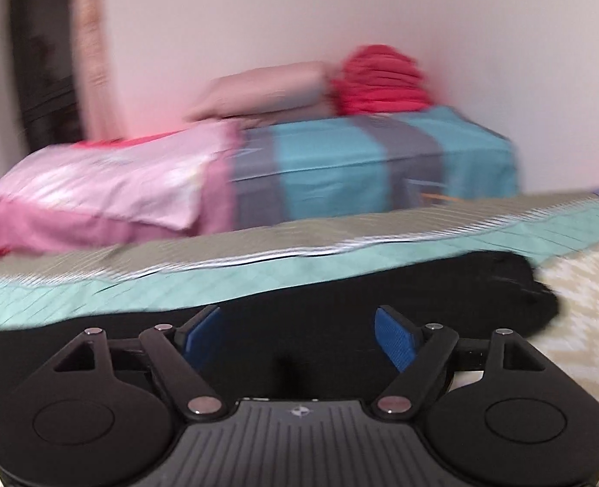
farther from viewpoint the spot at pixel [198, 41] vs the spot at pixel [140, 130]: the spot at pixel [140, 130]
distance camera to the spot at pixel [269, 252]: 30 centimetres
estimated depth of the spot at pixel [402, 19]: 102 centimetres
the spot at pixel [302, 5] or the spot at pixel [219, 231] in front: the spot at pixel [219, 231]
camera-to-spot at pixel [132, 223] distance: 74 centimetres
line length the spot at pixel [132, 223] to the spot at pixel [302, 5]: 102 centimetres
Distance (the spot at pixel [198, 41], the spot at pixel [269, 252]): 121 centimetres
